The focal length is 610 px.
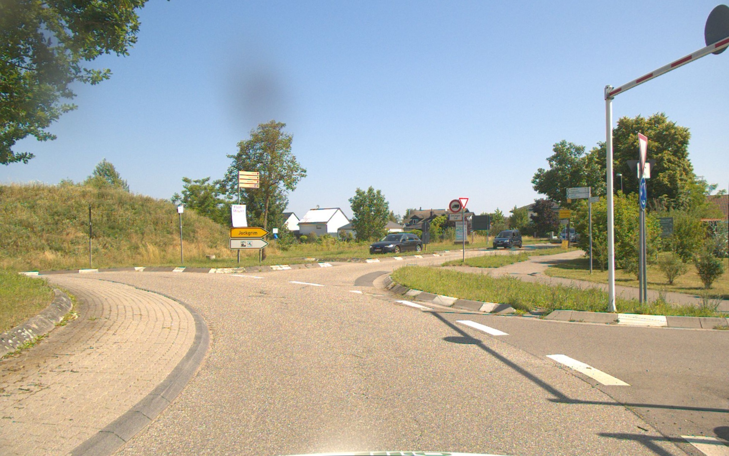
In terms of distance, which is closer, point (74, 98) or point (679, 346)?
point (74, 98)

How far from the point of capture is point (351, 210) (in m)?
62.9

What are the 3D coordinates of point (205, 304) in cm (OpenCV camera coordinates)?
(-327, 153, 1216)

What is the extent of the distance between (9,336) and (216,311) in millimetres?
4461

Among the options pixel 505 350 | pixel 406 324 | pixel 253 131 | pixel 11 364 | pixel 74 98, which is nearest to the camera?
pixel 11 364

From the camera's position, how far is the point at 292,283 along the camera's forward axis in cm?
1725

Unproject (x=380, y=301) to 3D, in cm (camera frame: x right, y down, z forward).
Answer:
(22, 157, 1309)

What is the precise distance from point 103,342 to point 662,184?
53.6m

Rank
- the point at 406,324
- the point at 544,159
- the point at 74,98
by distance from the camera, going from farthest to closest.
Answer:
the point at 544,159
the point at 406,324
the point at 74,98

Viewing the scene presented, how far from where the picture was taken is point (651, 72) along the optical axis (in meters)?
9.66

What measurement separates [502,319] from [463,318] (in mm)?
670

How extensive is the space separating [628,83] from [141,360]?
28.3 ft

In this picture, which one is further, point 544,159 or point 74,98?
point 544,159

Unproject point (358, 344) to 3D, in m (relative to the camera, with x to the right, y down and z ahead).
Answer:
(-0.15, 1.52, 8.18)

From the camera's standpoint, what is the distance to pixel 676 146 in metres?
53.3

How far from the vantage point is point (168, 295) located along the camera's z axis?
13815 millimetres

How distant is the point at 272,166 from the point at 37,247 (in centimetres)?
1636

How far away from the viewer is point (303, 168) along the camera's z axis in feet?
82.7

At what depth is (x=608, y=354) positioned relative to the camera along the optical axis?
24.8 feet

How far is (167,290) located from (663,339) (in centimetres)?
1076

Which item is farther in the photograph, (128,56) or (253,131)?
(253,131)

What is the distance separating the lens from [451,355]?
752 cm

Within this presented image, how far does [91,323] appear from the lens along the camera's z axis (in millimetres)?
8764
